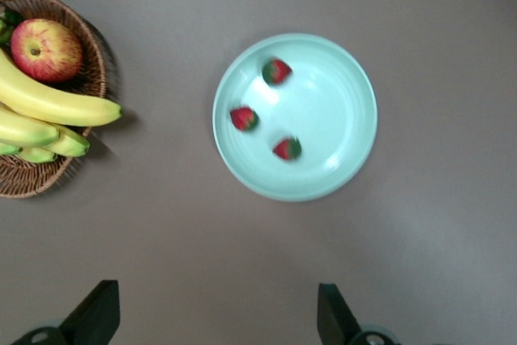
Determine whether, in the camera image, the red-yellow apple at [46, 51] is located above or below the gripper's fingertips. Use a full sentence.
In the camera image, the red-yellow apple at [46, 51] is above the gripper's fingertips.
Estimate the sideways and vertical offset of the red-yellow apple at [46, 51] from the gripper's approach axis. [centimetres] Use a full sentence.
To line the gripper up with the red-yellow apple at [46, 51] in its own frame, it should move 21.2 cm left and 18.3 cm up.
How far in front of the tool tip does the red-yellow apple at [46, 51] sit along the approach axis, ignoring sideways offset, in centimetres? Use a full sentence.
Ignoring sideways offset, the red-yellow apple at [46, 51] is ahead of the fingertips along the gripper's axis by 23.6 cm.
